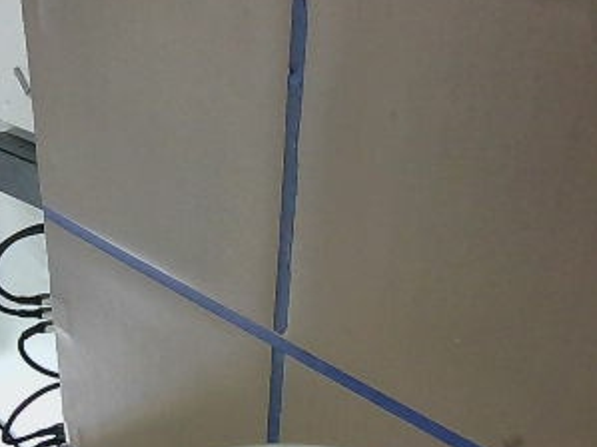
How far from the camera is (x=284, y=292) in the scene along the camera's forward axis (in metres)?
0.550

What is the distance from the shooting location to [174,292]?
0.622m

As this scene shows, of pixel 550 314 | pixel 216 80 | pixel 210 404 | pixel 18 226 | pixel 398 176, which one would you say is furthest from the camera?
pixel 18 226

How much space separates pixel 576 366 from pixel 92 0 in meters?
0.350

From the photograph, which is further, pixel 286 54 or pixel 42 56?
pixel 42 56

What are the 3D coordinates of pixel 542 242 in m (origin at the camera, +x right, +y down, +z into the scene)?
(0.108, 0.009, 0.427)

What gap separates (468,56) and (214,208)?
0.200 metres

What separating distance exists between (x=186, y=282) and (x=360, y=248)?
0.155 meters

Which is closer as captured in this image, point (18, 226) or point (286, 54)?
point (286, 54)

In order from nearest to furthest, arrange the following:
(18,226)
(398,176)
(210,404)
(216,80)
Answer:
(398,176), (216,80), (210,404), (18,226)

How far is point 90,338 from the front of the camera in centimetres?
71.4

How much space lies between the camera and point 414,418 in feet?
1.692

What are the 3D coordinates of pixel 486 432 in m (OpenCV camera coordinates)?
(0.097, 0.109, 0.486)

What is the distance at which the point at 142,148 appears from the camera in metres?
0.591

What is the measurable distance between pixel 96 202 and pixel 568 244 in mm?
342

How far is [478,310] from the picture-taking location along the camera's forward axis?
0.463m

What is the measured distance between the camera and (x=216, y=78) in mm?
526

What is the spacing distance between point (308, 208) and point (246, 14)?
0.352 feet

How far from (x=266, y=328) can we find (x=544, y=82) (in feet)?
0.794

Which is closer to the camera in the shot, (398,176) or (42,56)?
(398,176)

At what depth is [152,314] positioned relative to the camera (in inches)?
25.43

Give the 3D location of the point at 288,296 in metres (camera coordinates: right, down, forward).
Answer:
(-0.006, 0.043, 0.549)

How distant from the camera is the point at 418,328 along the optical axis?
1.613 ft
